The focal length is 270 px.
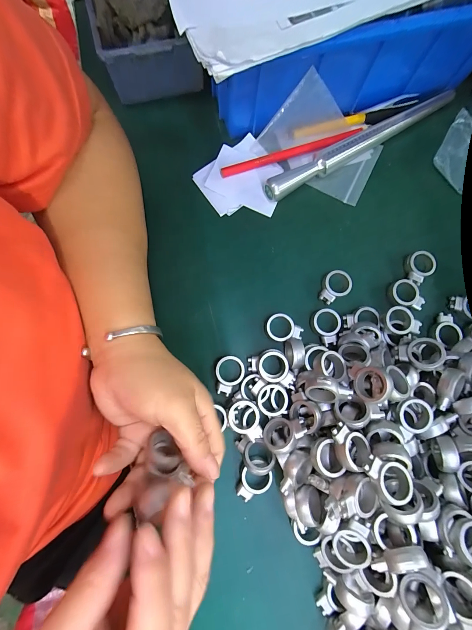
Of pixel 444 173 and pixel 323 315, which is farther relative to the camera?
pixel 444 173

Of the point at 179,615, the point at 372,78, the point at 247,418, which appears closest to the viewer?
the point at 179,615

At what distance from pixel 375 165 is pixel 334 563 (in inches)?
14.26

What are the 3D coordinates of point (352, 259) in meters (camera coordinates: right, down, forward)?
(0.118, -0.055, 0.271)

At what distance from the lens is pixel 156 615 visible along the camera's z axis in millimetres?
117

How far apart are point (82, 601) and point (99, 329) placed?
0.463ft

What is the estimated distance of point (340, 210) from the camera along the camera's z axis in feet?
0.912

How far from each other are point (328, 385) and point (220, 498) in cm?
13.1

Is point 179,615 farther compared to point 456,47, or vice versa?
point 456,47

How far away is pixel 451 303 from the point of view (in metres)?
0.259

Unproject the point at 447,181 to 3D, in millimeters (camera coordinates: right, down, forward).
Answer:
(222, -140, 283)

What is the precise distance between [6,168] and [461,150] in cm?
39.1

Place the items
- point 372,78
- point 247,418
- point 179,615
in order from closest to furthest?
point 179,615
point 247,418
point 372,78

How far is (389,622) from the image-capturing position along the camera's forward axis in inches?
7.41

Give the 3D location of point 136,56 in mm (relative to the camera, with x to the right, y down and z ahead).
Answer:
(-90, -232, 242)

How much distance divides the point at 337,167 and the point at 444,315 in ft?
0.586

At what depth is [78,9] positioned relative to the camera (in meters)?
0.330

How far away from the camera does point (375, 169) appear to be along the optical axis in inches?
11.20

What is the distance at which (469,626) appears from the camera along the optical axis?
171mm

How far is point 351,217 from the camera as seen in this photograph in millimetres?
278

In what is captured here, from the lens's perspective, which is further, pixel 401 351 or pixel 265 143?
pixel 265 143

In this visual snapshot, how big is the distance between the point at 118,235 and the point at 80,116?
79 mm

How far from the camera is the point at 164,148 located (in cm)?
28.8
